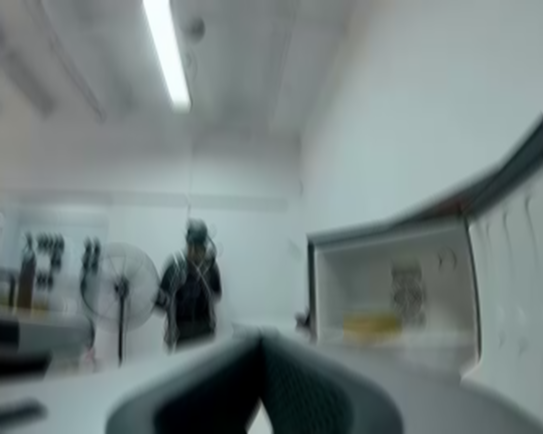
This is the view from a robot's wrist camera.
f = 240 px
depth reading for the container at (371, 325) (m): 0.51
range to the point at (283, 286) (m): 2.82
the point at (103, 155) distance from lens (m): 2.92
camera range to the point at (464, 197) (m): 0.80
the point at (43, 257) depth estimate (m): 2.73
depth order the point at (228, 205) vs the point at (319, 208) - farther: point at (228, 205)
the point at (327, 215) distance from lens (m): 2.23
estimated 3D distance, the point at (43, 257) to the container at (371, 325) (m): 4.17
